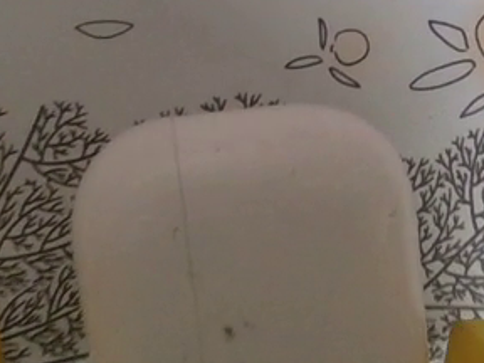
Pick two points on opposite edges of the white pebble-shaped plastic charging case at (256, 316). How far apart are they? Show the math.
Real size ≈ 4.2 cm
Endpoints: (85, 331), (420, 303)
Apparent size = √((420 − 85)² + (331 − 303)²) = 336 px
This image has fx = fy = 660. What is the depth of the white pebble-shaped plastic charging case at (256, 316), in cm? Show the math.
Depth = focal length × real size / apparent size = 660 × 4.2 / 336 = 8.2 cm
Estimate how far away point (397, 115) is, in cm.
9.8
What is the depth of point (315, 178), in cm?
7.9
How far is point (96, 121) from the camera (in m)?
0.095
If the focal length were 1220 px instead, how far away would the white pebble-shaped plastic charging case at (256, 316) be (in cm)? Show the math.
Depth = focal length × real size / apparent size = 1220 × 4.2 / 336 = 15.2 cm
